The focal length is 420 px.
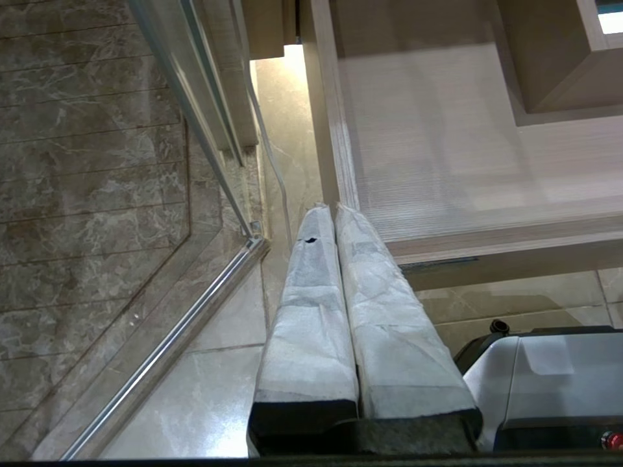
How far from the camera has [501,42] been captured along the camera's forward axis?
531 mm

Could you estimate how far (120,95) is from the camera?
76.5 cm

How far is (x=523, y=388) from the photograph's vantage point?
0.441 meters

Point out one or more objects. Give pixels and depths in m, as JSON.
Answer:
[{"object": "floor tiles", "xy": [204, 389], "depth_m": 0.636}]

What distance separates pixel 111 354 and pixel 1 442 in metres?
0.196

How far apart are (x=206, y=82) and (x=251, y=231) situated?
0.266 metres

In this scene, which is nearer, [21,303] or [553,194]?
[553,194]

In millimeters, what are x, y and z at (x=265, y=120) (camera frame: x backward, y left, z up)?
(-776, 88, 208)

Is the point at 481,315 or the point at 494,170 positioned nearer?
the point at 494,170

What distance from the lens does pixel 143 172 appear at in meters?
0.725

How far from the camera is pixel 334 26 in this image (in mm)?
519

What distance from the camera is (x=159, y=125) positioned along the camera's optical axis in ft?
2.468

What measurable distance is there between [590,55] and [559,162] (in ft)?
0.417

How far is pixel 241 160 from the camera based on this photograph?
71.1 cm

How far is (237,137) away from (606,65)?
0.480 m

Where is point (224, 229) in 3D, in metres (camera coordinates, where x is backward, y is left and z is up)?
(-0.691, 0.147, 0.006)

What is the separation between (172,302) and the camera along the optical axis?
652 mm
